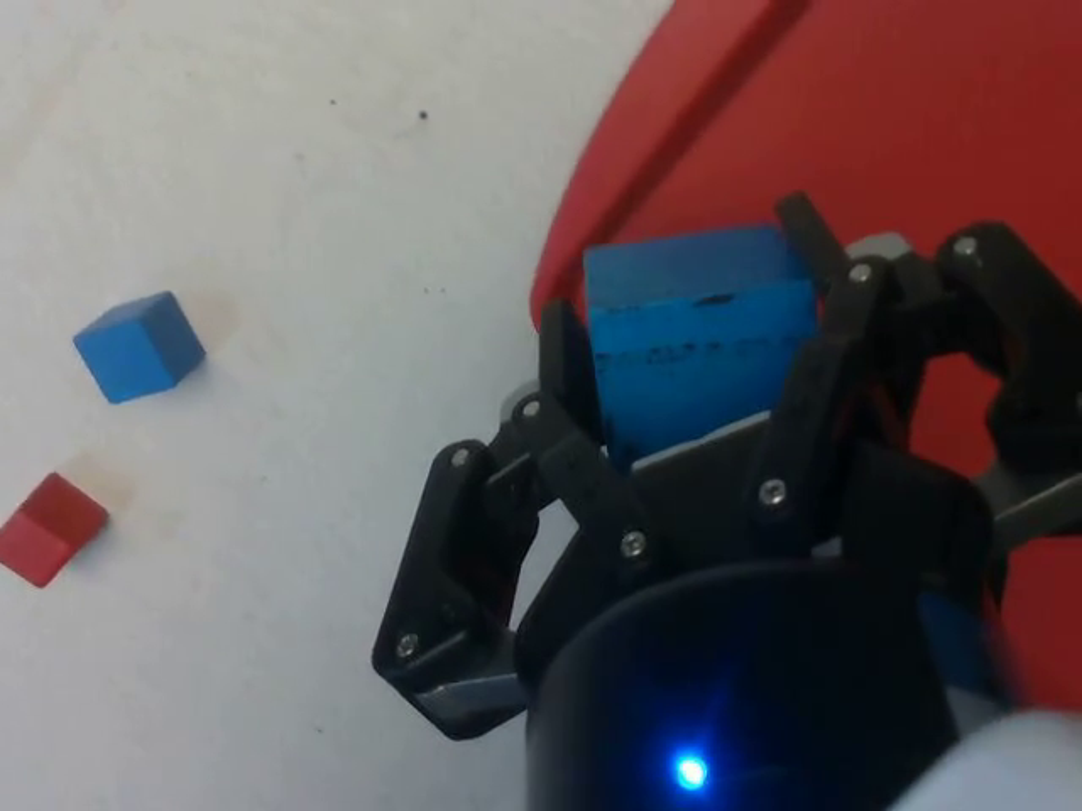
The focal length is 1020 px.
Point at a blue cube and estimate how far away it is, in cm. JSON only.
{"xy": [137, 345], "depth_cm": 37.1}
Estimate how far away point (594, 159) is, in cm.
33.1
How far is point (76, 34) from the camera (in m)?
0.352
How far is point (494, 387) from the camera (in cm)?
40.0
